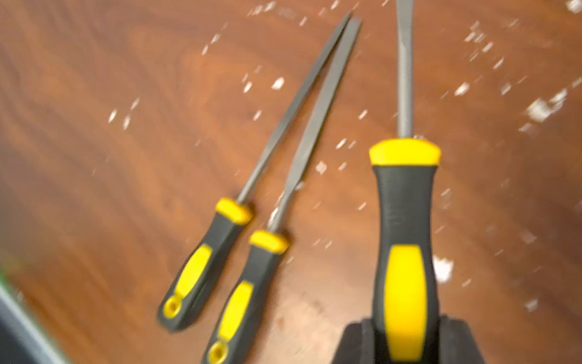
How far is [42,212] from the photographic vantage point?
0.284m

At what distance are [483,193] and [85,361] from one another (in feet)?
0.728

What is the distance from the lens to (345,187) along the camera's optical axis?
8.31 inches

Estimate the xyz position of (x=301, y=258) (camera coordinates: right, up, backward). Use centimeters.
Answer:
(0.7, -3.5, -21.5)

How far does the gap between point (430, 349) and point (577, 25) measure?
0.599ft

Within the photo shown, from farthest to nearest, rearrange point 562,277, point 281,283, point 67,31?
1. point 67,31
2. point 281,283
3. point 562,277

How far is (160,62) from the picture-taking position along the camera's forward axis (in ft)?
0.895

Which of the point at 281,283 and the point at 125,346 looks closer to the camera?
the point at 281,283

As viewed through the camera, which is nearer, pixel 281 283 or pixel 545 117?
pixel 545 117

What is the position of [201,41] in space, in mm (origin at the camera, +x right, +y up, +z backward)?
(-55, 84, -264)

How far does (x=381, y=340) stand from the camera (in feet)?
0.285

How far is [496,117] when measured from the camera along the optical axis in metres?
0.185

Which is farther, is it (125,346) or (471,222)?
(125,346)

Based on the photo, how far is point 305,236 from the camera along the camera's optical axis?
21.6cm

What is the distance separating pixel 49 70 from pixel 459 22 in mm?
273

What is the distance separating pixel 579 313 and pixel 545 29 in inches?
5.09

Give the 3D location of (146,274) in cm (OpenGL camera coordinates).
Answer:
(-7.3, -4.4, -24.9)

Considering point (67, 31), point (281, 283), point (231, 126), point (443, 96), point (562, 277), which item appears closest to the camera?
point (562, 277)

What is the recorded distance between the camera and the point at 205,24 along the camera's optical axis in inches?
10.45

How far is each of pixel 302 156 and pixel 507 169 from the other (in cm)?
10.5

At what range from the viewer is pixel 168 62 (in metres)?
0.271

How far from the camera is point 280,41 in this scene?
0.242 m

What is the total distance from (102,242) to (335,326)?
0.468ft
